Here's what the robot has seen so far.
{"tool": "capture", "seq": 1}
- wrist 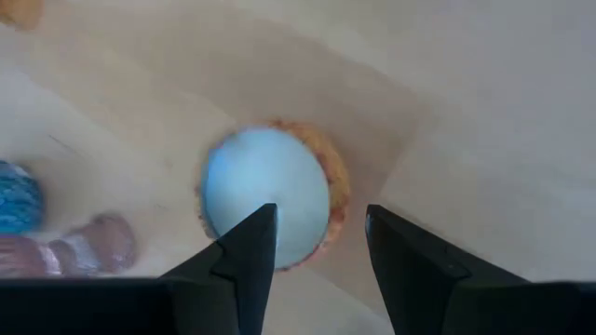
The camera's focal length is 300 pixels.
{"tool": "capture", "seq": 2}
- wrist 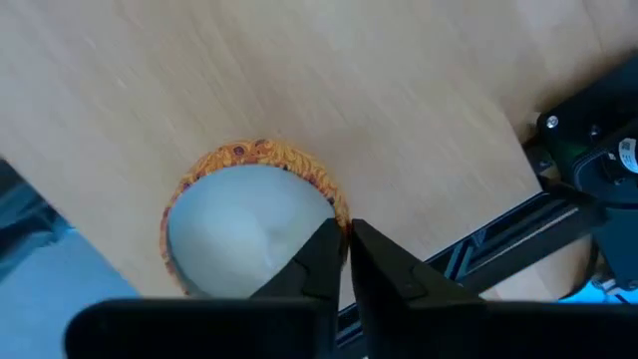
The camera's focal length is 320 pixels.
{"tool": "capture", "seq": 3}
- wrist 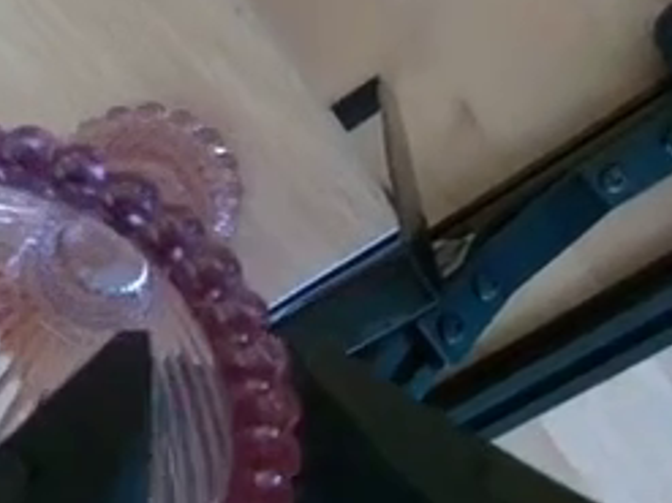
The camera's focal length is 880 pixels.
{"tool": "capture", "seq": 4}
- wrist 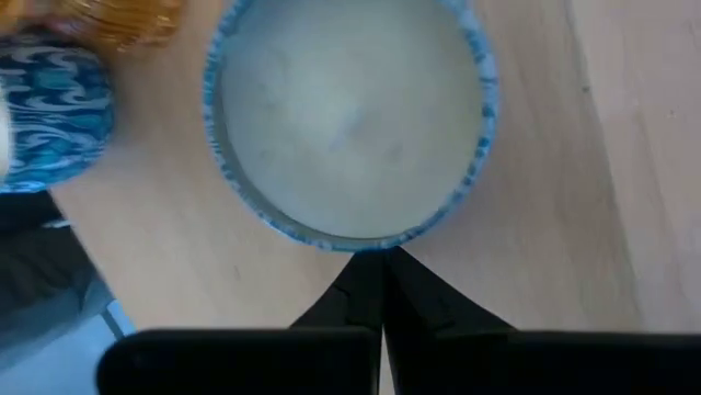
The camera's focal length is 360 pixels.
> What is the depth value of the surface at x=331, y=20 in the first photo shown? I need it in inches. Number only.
5.3
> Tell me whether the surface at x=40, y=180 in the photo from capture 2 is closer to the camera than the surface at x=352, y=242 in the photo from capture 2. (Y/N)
N
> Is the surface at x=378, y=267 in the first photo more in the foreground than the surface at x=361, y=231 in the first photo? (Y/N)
Y
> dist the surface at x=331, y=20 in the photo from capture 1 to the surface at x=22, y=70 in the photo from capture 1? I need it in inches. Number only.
8.5
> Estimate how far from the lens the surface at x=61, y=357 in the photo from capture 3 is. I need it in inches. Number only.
4.6
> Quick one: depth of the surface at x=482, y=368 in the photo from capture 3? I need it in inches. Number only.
13.4
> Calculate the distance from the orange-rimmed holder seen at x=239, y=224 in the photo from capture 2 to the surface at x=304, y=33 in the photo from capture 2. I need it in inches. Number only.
3.2
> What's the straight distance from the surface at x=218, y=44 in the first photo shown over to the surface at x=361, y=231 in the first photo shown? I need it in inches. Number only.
4.6
